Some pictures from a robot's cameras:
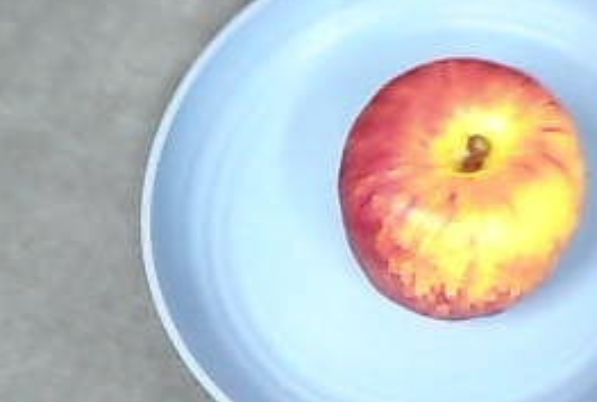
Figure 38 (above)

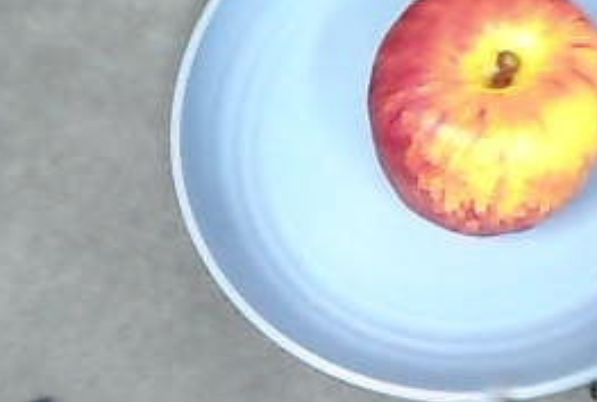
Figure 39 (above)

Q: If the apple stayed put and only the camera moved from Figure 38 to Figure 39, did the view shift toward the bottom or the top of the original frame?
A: the bottom
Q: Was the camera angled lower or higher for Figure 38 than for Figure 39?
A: higher
